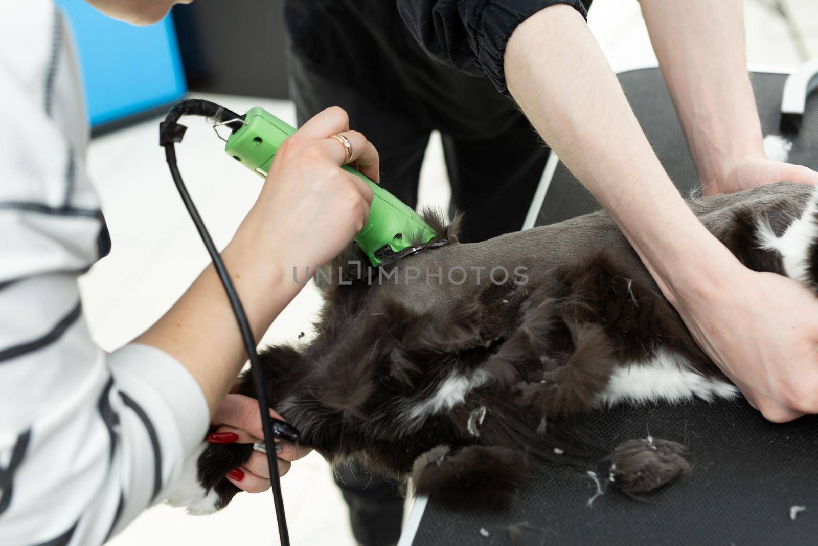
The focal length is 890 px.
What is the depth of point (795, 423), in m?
0.604
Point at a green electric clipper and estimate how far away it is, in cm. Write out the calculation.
Pixel: (383, 210)
Endpoints: (224, 122), (427, 241)
Size in pixels = sqrt((427 - 224)^2 + (241 - 122)^2) = 235 px
Actual size ≈ 17.5 cm
Distance = focal length * actual size / size in pixels = 890 * 17.5 / 235 = 66.3 cm
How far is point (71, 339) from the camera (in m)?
0.472
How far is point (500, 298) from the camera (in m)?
0.637
